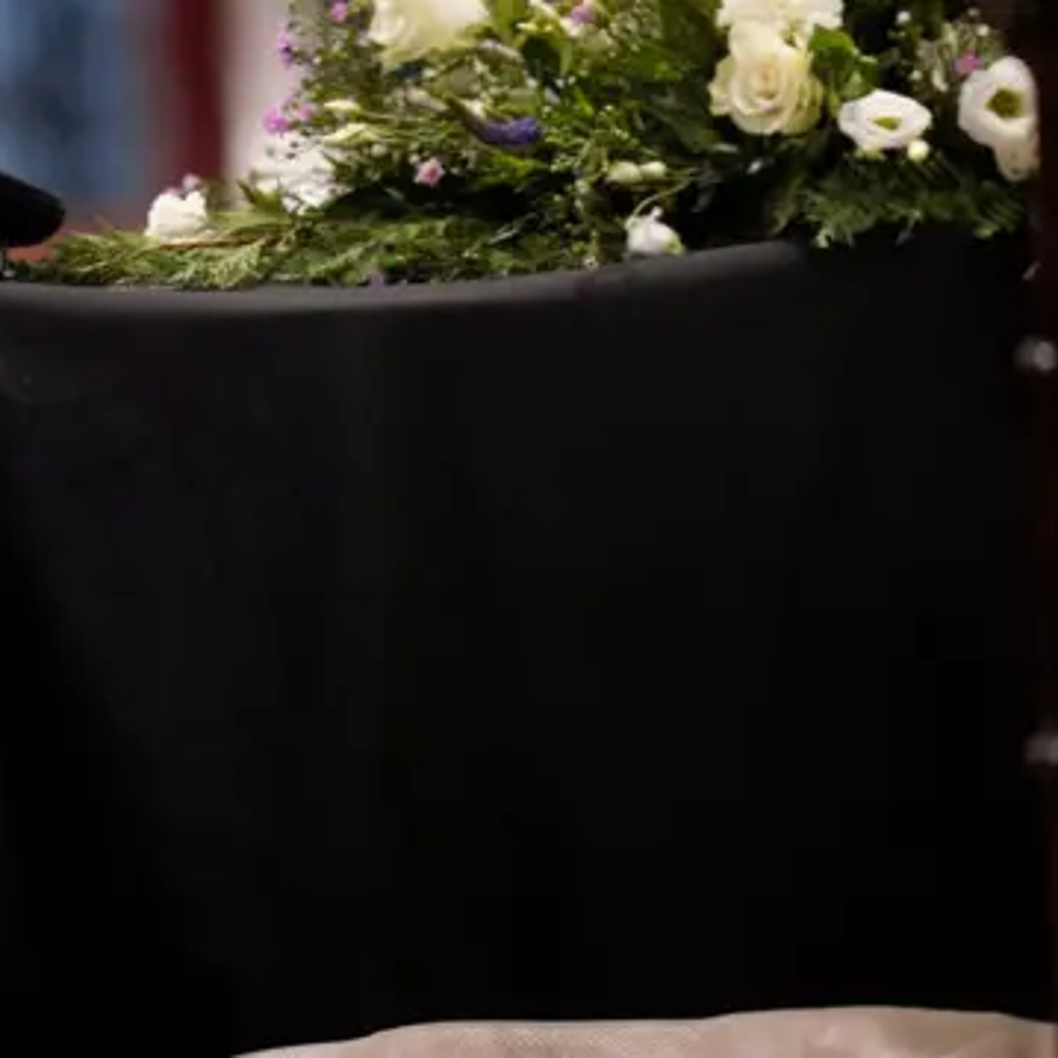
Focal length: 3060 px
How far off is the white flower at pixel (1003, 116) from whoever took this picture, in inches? Its depth is about 59.9 inches.
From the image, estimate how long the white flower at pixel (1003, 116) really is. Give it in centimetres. I make the white flower at pixel (1003, 116) about 5.8 centimetres.
